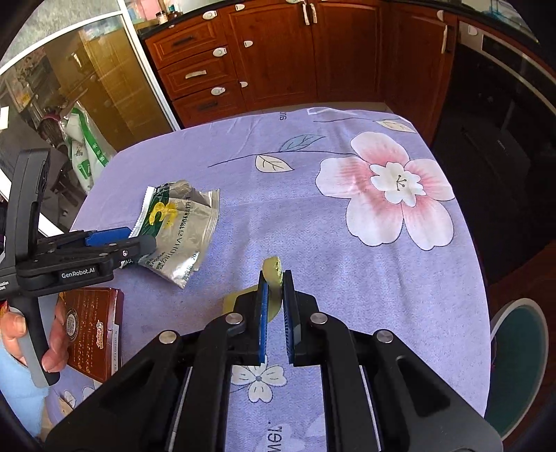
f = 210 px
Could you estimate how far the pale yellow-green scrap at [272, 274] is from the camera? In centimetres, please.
10.5 cm

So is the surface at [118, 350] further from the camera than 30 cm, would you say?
No

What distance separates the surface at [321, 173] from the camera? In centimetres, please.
21.6 cm

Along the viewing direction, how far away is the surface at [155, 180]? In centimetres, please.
26.2 cm

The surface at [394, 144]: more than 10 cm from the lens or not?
Yes

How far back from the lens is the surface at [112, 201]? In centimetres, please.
26.2 cm

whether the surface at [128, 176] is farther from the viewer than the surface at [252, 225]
Yes

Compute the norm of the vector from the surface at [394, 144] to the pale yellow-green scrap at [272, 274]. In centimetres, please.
23.1 cm

